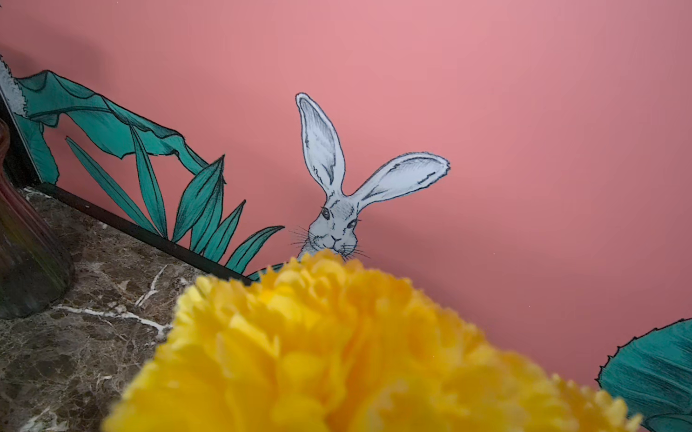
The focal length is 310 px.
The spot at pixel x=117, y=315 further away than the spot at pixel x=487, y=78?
Yes
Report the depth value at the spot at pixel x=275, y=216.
41.3cm
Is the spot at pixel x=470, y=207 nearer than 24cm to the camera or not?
No
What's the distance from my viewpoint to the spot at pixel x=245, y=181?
38.9cm
